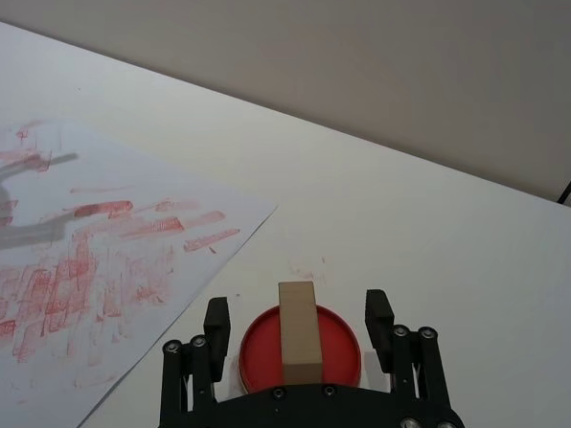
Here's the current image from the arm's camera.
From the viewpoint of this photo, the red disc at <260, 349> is 8 in away.
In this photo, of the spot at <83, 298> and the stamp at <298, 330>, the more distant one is the spot at <83, 298>.
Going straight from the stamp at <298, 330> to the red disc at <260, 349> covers 2 in.
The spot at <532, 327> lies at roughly 9 in from the camera.
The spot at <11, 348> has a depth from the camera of 8 in.
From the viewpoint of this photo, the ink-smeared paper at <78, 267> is 10 in away.
